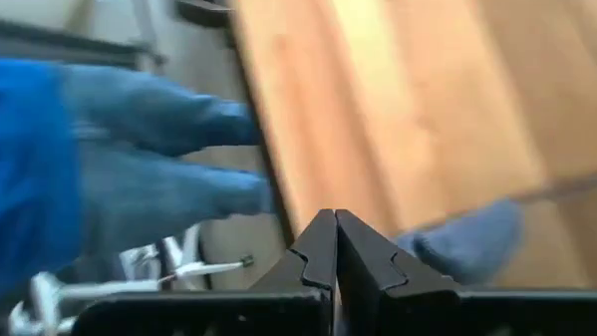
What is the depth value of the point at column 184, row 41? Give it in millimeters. Approx. 1856 millimeters
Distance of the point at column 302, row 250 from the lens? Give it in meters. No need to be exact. Approx. 0.07 meters
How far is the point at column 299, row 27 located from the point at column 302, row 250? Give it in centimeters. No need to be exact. Approx. 23 centimeters
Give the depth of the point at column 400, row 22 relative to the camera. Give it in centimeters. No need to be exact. Approx. 21 centimeters
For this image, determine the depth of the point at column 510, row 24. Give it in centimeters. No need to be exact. Approx. 17 centimeters
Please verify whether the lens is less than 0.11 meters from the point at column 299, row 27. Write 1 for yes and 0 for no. 0
